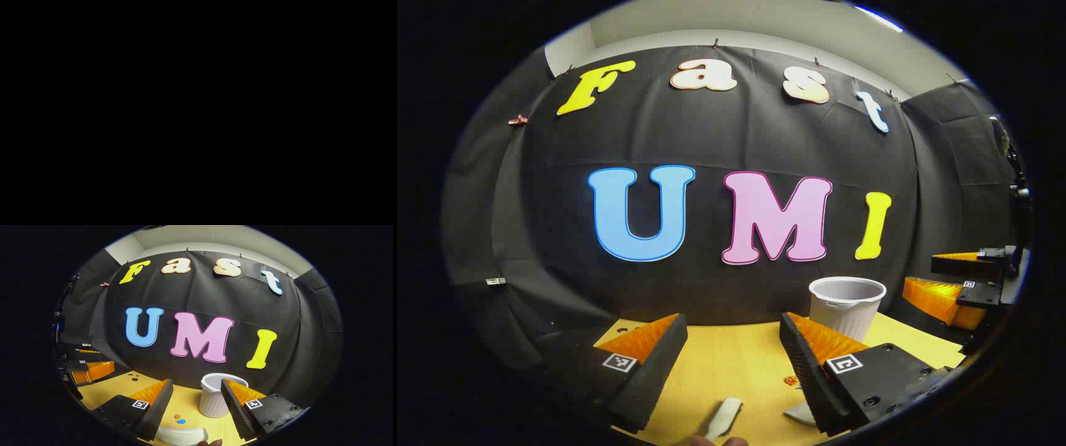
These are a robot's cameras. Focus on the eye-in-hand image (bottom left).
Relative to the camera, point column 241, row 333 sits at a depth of 56 cm.
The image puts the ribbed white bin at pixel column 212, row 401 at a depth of 33 cm.
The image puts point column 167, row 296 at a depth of 58 cm.
